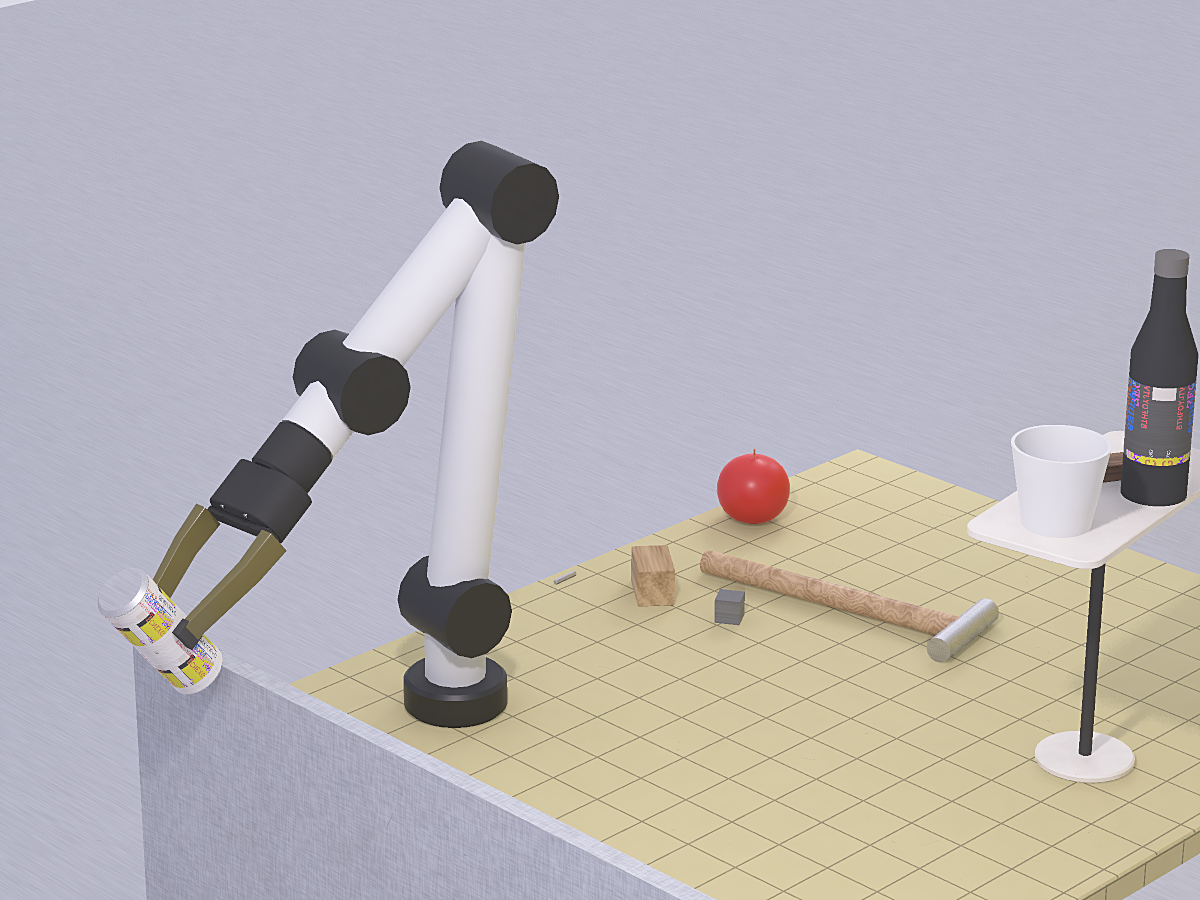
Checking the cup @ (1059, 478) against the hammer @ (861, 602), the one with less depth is the cup.
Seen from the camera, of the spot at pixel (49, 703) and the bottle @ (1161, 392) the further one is the spot at pixel (49, 703).
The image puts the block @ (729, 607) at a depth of 3.4 metres.
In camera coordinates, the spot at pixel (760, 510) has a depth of 3.6 metres.
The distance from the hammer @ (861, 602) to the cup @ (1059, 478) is 0.5 metres.
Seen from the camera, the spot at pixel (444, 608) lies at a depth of 3.1 metres.
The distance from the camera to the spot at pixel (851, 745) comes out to 3.1 metres.
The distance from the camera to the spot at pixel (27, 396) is 5.7 metres.
